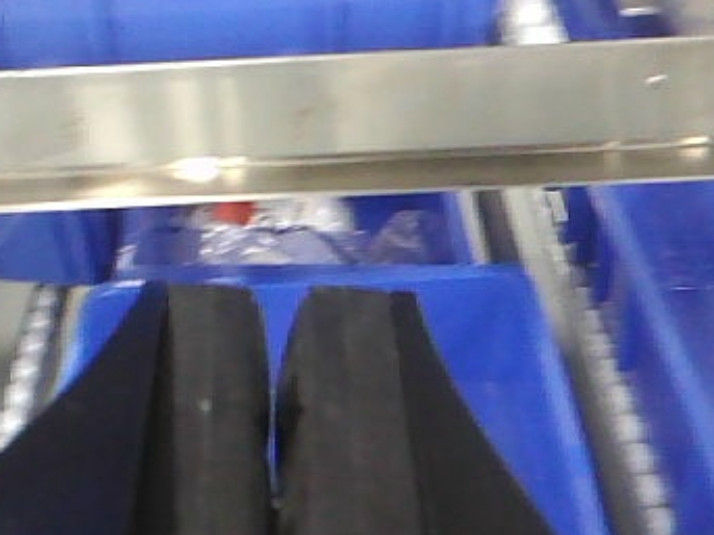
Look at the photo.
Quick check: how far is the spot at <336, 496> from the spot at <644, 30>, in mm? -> 652 mm
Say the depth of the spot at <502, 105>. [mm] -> 584 mm
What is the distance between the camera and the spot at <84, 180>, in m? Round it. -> 0.58 m
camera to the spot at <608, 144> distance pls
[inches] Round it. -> 24 in
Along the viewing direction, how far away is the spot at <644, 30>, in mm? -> 687 mm
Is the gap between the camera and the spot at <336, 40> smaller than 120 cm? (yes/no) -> yes
